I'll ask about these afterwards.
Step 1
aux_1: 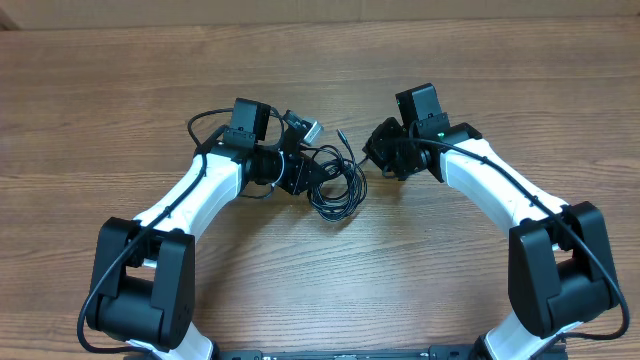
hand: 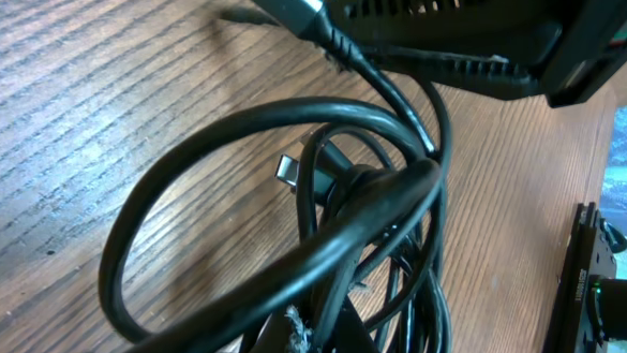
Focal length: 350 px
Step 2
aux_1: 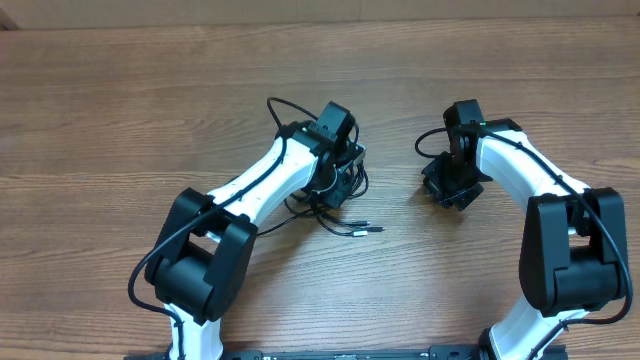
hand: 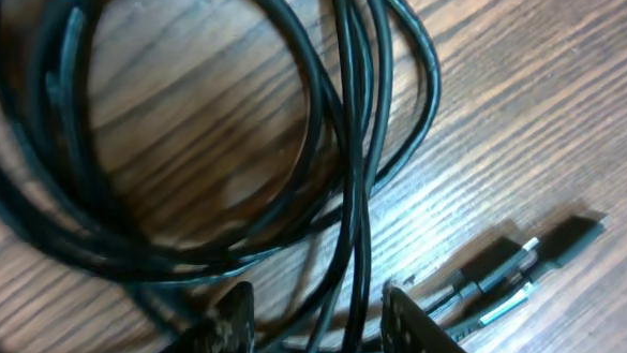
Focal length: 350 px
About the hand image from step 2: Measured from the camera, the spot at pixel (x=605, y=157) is thirteen centimetres away.
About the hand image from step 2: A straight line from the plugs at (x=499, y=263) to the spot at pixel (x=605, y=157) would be six centimetres long.
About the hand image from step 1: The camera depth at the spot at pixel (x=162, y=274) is sixteen centimetres.
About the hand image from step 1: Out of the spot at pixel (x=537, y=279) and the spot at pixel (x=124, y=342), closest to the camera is the spot at pixel (x=124, y=342).
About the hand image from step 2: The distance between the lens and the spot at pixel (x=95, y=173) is eleven centimetres.
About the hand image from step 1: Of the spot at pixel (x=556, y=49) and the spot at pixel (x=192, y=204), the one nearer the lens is the spot at pixel (x=556, y=49).
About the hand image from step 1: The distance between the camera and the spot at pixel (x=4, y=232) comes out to thirteen centimetres.
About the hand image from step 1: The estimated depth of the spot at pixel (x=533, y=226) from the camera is thirty-eight centimetres.
